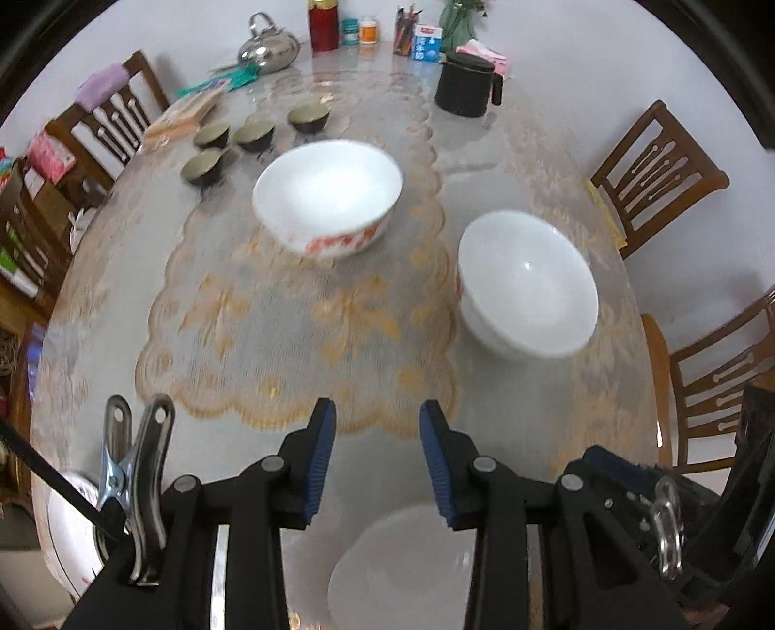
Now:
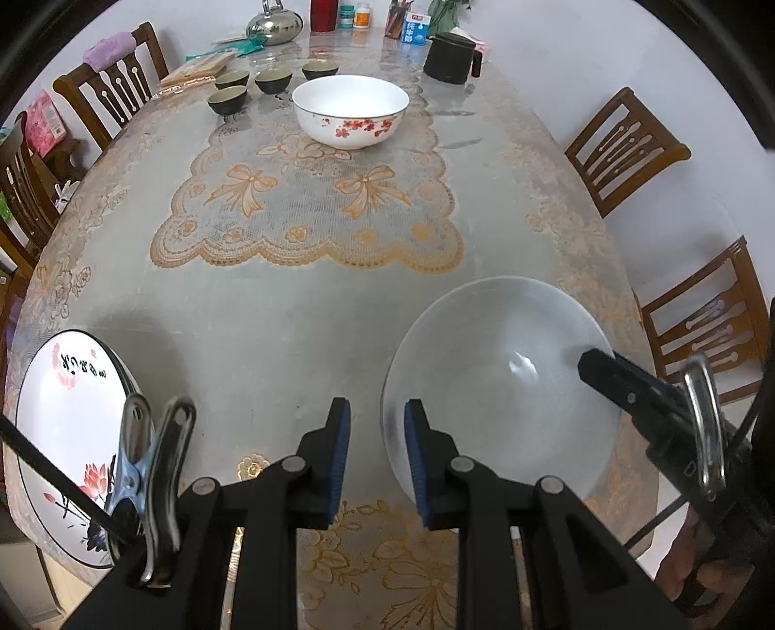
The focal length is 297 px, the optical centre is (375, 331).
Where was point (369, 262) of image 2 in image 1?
[345, 426]
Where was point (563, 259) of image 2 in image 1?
[579, 384]
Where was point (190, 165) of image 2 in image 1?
[164, 267]
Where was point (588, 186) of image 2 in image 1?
[620, 213]
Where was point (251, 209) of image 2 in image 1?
[224, 345]
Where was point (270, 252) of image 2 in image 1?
[244, 407]
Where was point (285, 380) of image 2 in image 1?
hidden
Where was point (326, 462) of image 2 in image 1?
on the gripper
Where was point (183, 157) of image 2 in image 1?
[158, 252]
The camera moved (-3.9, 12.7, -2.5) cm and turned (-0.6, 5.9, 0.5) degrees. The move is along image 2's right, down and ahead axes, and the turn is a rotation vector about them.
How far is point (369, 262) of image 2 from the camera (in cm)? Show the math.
In image 1: (345, 426)
Lens distortion: small
Without the rotation = (345, 426) rotated by (0.6, -5.9, -0.5) degrees = (315, 424)
Disparity in y = 424 - 262 = 162 px
Pixels from centre = 424 - 331 = 93 px
Depth = (focal length * move down - pixels from centre * move ahead) / disparity = (297 * 12.7 - 93 * (-2.5)) / 162 = (3771.9 - (-232.5)) / 162 = 4004.4 / 162 = 24.7 cm
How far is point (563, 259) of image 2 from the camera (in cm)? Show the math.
In image 1: (579, 384)
Lens distortion: too large to triangulate
Estimated depth: about 27.7 cm
